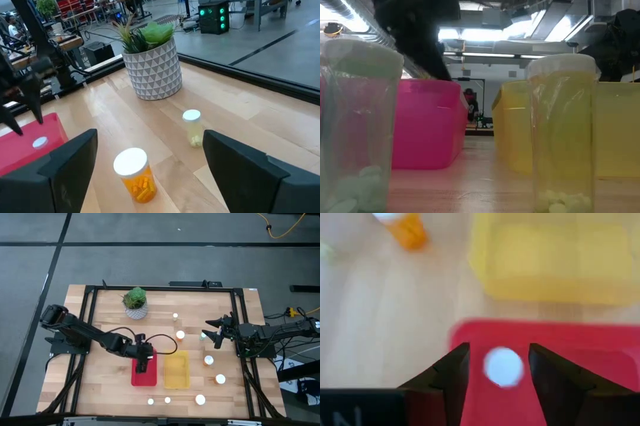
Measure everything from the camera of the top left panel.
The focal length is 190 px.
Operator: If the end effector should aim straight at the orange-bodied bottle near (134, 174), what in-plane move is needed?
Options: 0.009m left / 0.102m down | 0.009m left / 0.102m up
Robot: 0.009m left / 0.102m down
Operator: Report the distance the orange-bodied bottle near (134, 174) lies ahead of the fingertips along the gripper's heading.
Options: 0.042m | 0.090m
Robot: 0.090m
